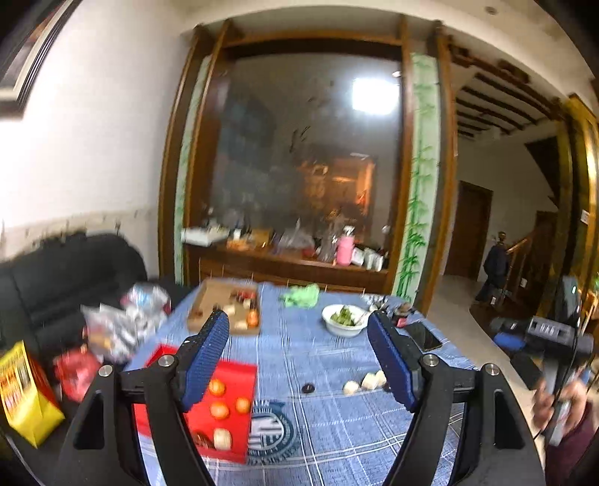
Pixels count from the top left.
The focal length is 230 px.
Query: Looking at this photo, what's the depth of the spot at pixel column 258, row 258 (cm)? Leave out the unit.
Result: 119.0
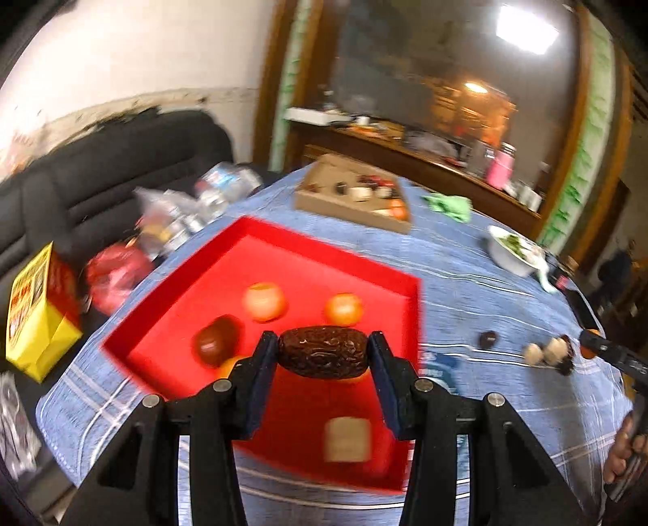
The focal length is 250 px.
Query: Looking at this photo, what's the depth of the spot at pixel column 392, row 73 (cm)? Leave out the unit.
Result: 86.4
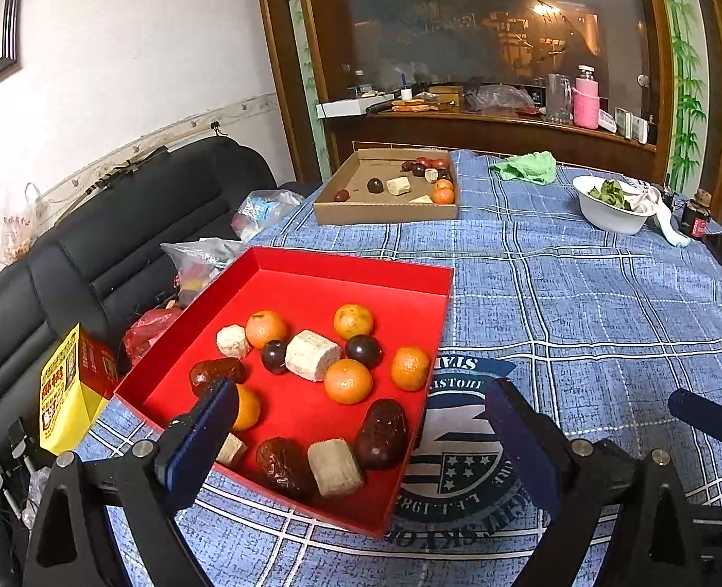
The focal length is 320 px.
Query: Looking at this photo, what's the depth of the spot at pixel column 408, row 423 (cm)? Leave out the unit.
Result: 20.4
